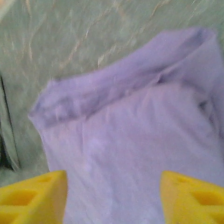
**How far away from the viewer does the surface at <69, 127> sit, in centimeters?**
23.2

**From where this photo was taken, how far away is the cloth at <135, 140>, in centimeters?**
17.5

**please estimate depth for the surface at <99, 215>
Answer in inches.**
9.1

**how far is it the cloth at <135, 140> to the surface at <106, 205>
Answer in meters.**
0.099

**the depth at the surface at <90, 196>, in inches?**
9.2

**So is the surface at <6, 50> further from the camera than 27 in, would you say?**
No.

